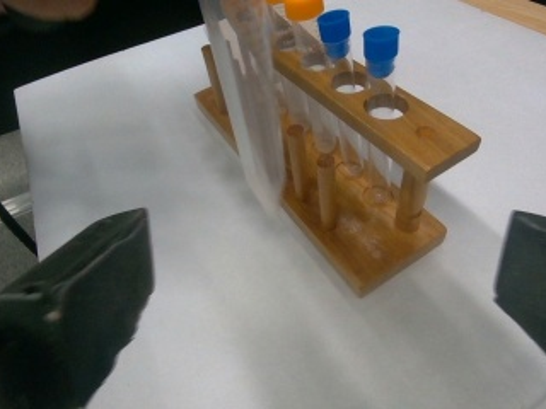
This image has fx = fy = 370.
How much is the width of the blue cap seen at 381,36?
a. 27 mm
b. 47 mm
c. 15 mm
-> c
